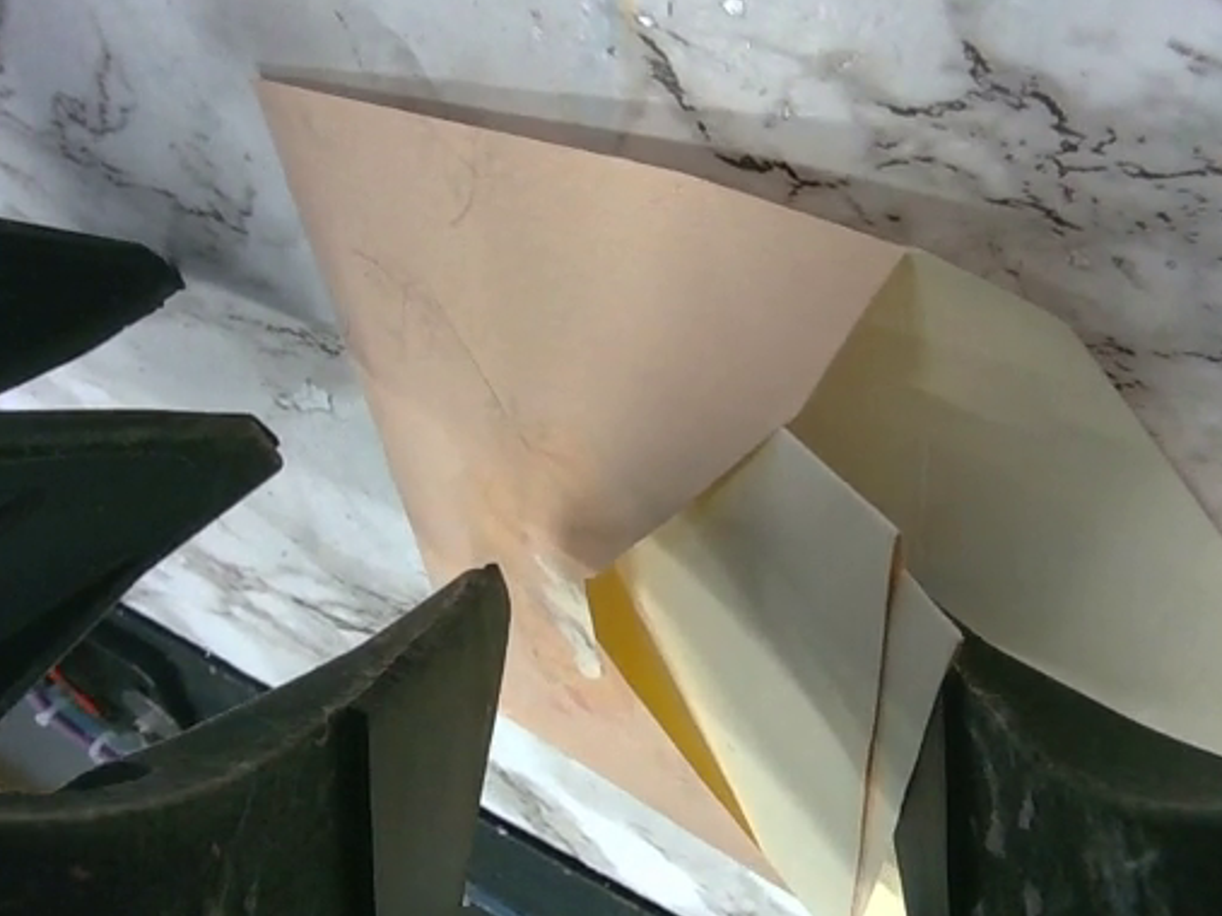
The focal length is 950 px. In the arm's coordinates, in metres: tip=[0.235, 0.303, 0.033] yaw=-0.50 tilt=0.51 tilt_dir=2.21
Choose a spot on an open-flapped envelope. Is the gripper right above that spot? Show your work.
Open-flapped envelope: at (750, 444)
Where the gripper would land: (681, 593)
Gap right in the image ≈ 0.008 m
Gap up in the image ≈ 0.025 m
Image right, in the arm's axes = (cos(yaw), sin(yaw)) = (cos(-0.50), sin(-0.50)) = (0.878, -0.479)
Image up, in the arm's axes = (-sin(yaw), cos(yaw)) = (0.479, 0.878)
Move = gap right × image right + gap up × image up = 0.008 × (0.878, -0.479) + 0.025 × (0.479, 0.878) = (0.019, 0.018) m
Goal = tip + move = (0.235, 0.303) + (0.019, 0.018) = (0.254, 0.321) m
Distance to move = √(0.019² + 0.018²) = 0.026 m
Lined up (within 0.02 m)? 0.026 ≥ 0.02, so no
